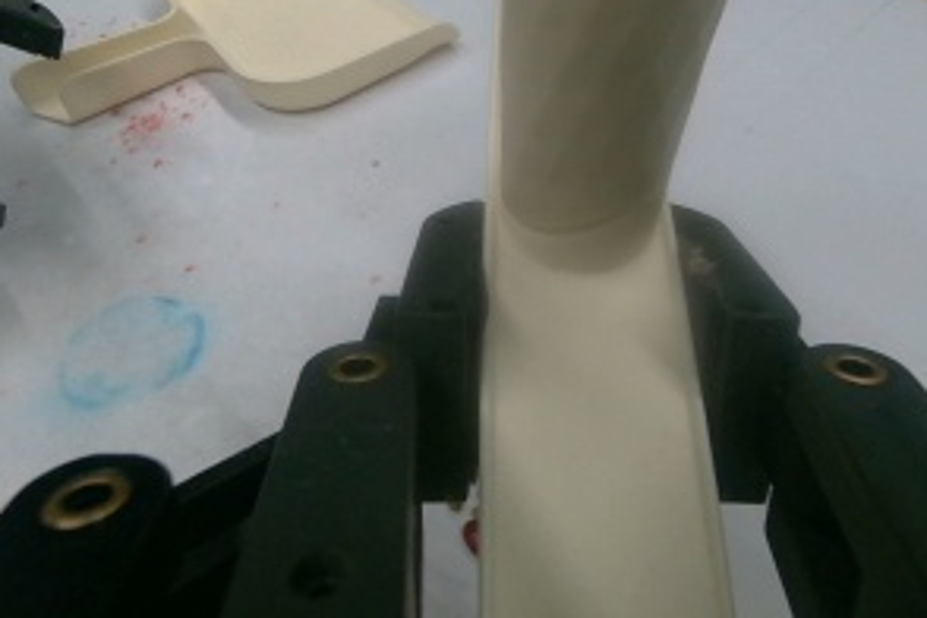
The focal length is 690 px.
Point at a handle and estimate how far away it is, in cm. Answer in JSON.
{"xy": [121, 67], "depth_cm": 31.8}
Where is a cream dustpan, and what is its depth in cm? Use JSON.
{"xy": [279, 20], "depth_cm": 37.1}
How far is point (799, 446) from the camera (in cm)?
7.1
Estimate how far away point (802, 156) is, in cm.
28.4
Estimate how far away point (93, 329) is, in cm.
24.1
